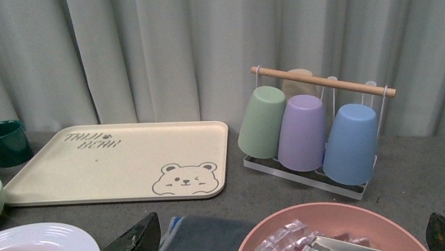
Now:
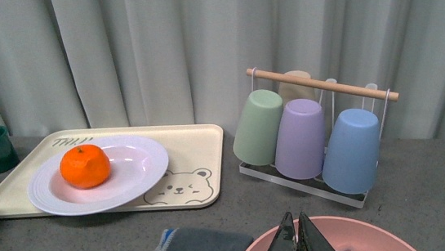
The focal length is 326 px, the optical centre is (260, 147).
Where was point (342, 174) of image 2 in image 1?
[342, 166]
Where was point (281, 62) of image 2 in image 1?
[284, 60]
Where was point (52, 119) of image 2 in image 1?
[64, 115]
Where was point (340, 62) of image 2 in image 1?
[341, 61]
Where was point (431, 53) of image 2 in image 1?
[429, 53]
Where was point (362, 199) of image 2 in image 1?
[360, 191]
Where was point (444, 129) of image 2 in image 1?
[442, 127]
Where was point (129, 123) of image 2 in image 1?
[138, 120]
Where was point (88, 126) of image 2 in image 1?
[98, 122]
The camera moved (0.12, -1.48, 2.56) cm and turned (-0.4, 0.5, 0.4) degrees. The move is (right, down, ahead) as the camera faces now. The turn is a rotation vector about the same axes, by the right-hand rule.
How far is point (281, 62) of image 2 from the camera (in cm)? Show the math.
In image 1: (284, 60)
Lens distortion: small
Corrected for the turn = (284, 60) rotated by (0.4, -0.5, -0.4) degrees = (281, 57)
Shift in y = 57 − 62 = -5 px, too small to triangulate
Depth by eye ≈ 67.0 cm
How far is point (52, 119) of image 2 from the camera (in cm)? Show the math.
In image 1: (64, 115)
Lens distortion: small
Corrected for the turn = (64, 115) rotated by (0.4, -0.5, -0.4) degrees = (60, 114)
Shift in x = 60 − 52 = 8 px, too small to triangulate
Depth by eye ≈ 71.5 cm
